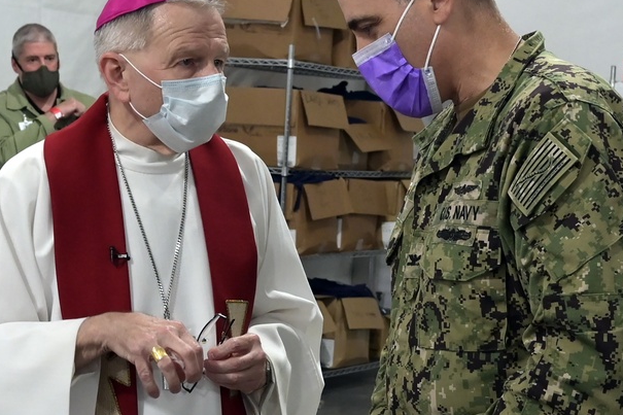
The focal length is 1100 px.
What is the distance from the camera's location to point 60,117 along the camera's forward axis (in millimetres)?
4561

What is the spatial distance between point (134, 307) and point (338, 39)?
15.1 feet

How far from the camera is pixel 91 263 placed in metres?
1.78

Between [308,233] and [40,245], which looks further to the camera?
[308,233]

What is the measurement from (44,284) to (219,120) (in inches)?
16.3

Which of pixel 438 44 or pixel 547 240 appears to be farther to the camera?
pixel 438 44

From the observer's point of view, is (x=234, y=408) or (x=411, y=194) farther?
(x=234, y=408)

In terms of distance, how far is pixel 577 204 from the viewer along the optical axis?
122cm

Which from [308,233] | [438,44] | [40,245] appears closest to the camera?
[438,44]

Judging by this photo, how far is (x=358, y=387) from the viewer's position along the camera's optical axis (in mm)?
6499

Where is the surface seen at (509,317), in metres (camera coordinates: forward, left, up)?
(1.31, -0.24, -0.13)

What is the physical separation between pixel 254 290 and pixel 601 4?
5458mm

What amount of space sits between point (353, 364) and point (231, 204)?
14.9 feet

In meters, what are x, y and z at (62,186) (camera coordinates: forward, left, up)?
(1.80, 0.41, 0.03)

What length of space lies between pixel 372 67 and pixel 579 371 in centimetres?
53

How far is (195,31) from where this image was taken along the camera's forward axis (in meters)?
1.87

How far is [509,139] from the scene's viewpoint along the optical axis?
130cm

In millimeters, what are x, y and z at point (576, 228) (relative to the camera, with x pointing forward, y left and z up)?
(1218, -292, -23)

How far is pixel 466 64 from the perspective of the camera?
145 cm

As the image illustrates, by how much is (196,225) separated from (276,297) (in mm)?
212

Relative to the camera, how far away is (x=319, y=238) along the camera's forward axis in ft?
19.7

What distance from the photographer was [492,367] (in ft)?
4.32

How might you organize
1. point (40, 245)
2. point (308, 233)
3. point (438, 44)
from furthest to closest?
point (308, 233) → point (40, 245) → point (438, 44)
